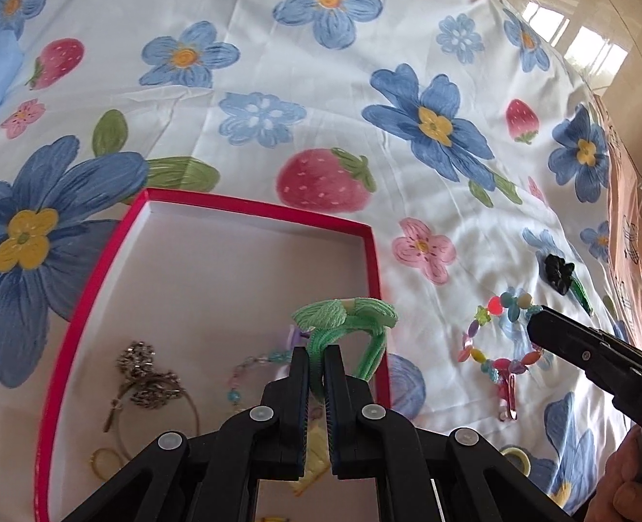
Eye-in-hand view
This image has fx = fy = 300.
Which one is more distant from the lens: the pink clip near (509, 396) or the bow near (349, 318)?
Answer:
The pink clip.
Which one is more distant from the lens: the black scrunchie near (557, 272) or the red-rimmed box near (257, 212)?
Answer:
The black scrunchie.
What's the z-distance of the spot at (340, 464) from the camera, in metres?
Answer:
0.062 m.
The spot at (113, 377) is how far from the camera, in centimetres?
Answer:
15.2 cm.
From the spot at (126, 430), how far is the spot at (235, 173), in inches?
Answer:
10.6 in.
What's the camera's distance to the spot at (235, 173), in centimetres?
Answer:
31.0 cm.
